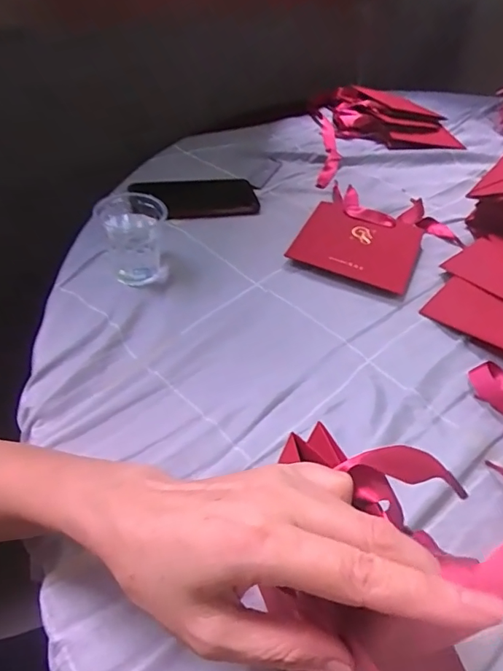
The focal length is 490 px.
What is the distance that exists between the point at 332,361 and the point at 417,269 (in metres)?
0.197

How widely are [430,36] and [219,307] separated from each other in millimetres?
1056

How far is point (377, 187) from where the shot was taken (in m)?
0.749

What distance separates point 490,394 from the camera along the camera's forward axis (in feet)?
1.515

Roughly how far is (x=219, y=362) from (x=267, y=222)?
0.848ft

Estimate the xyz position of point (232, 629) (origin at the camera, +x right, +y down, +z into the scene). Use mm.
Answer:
(-7, 111, 187)

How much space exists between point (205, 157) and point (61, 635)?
638 millimetres

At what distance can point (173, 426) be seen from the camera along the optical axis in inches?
16.27

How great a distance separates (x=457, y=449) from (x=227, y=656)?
299 millimetres

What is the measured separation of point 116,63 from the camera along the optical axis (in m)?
0.726

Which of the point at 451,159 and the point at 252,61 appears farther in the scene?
the point at 252,61

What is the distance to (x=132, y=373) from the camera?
0.443 metres

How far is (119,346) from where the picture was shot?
460 millimetres

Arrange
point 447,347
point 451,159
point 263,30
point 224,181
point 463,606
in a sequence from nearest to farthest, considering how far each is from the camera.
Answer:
point 463,606 → point 447,347 → point 224,181 → point 451,159 → point 263,30

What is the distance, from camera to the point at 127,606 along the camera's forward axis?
0.312 metres

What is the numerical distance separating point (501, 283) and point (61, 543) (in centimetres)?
49.2

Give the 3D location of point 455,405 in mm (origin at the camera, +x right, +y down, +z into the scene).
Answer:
(188, 64, 455)

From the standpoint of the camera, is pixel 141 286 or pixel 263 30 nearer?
pixel 141 286

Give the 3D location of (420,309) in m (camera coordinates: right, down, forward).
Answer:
(0.187, -0.029, 0.546)

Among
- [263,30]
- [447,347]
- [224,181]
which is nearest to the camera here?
[447,347]

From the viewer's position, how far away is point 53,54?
70.0 centimetres

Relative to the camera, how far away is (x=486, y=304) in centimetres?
52.7

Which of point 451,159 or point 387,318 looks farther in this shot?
point 451,159
